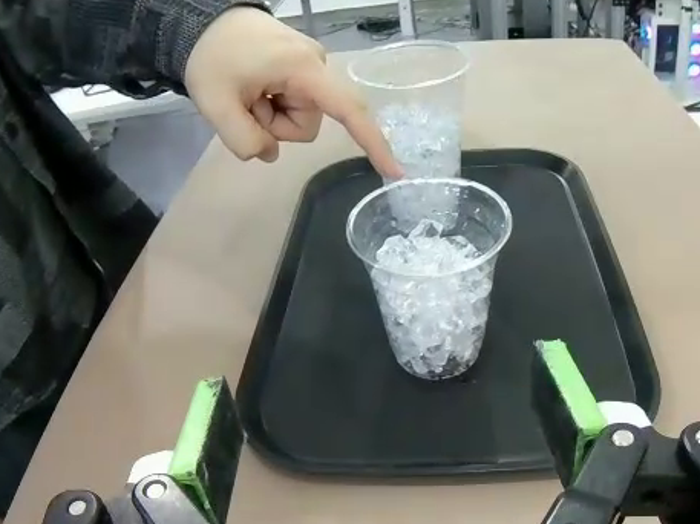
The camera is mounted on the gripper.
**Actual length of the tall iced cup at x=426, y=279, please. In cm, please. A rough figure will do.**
12cm

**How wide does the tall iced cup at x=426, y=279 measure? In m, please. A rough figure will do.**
0.07m

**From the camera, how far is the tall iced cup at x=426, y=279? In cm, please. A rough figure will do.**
28cm

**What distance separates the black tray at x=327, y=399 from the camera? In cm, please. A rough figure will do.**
34cm

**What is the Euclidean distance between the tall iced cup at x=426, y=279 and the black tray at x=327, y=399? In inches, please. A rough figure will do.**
5in

